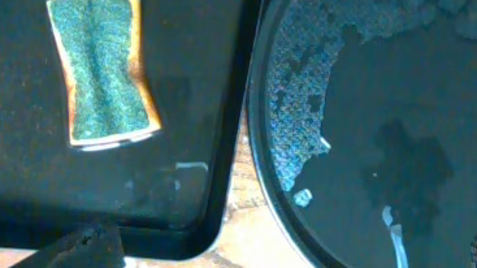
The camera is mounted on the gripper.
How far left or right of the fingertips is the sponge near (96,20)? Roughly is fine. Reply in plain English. The lateral move that lines the hand up with the sponge near (96,20) is 12 centimeters to the left.
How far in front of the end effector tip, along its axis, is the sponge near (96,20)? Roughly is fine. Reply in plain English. The along-axis distance from the fingertips to the sponge near (96,20) works out to 18 centimeters.
